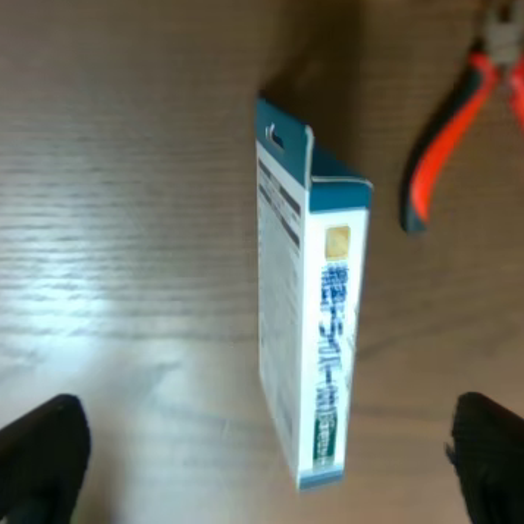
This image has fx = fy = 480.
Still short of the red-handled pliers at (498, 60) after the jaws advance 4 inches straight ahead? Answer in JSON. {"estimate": true}
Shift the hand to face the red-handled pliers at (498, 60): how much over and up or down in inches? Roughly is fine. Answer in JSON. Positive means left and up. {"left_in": -4, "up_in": 3}
